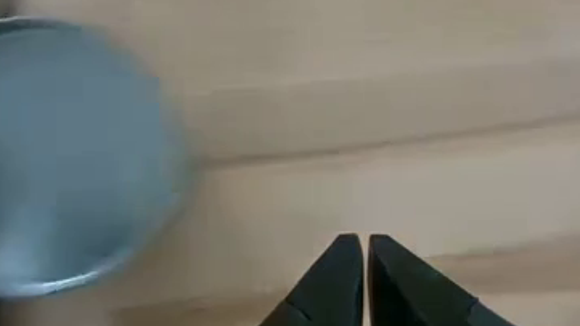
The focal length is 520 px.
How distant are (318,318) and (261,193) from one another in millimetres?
164

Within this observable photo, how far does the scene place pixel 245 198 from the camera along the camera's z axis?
0.231 m

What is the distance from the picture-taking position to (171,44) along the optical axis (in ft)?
0.751

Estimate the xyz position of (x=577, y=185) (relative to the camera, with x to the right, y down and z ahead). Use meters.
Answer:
(0.143, 0.011, 0.251)

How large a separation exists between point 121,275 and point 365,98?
13.2cm

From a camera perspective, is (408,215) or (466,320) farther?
(408,215)

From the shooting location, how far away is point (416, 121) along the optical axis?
0.793 feet

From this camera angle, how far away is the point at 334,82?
0.779 feet

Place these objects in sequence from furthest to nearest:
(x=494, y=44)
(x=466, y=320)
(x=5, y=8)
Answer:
1. (x=494, y=44)
2. (x=5, y=8)
3. (x=466, y=320)

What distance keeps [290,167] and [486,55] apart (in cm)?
11.0

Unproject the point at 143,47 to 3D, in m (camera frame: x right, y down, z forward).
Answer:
(-0.063, -0.050, 0.227)

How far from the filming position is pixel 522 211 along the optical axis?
247 mm

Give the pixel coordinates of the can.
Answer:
(16, 158)

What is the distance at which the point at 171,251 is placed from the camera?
22.6 cm

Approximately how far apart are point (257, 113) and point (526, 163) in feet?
0.434

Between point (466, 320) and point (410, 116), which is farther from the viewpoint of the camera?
point (410, 116)

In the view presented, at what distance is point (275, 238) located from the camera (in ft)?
0.761

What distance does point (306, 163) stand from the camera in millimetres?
235
